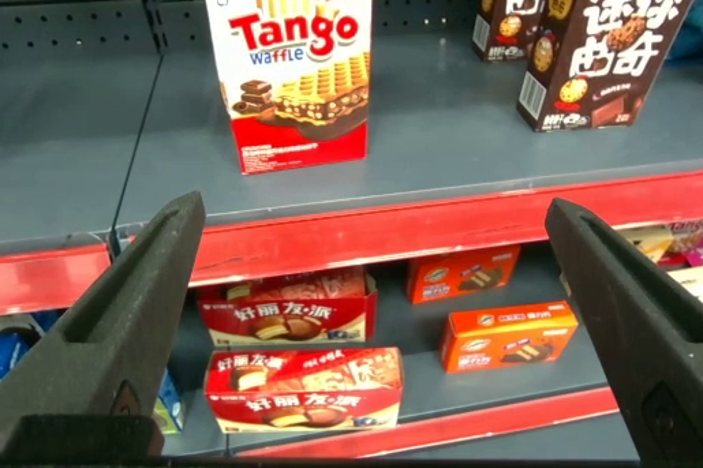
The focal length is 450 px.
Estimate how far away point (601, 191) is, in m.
0.325
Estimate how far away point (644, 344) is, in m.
0.081
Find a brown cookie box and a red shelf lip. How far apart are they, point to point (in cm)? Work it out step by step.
Brown cookie box: at (612, 19), depth ≈ 30.9 cm
Red shelf lip: at (290, 244), depth ≈ 30.2 cm
Gap in the image plane ≈ 27.4 cm
Depth gap = 30.9 - 30.2 = 0.7 cm
Distance = √(gap in the image plane² + depth gap²) = √(27.4² + 0.7²) = 27.4 cm
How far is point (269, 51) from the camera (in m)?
0.269
